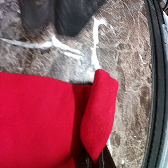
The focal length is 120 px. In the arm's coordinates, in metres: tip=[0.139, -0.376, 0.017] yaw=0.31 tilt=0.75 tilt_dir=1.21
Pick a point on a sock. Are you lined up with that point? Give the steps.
Sock: pixel (101, 119)
Going straight down, the gripper lands at: (90, 144)
Gap right in the picture ≈ -0.006 m (as if seen from straight overhead; perspective puts the point's pixel right of the landing spot)
Gap up in the picture ≈ 0.026 m
Picture right, in the arm's axes = (cos(yaw), sin(yaw)) = (cos(0.31), sin(0.31)) = (0.952, 0.305)
Picture up, in the arm's axes = (-sin(yaw), cos(yaw)) = (-0.305, 0.952)
Move = gap right × picture right + gap up × picture up = -0.006 × (0.952, 0.305) + 0.026 × (-0.305, 0.952) = (-0.014, 0.023) m
New position = tip + move = (0.139, -0.376) + (-0.014, 0.023) = (0.125, -0.353) m
Length of the move = √((-0.014)² + 0.023²) = 0.027 m
Lined up (within 0.02 m)? 0.027 ≥ 0.02, so no
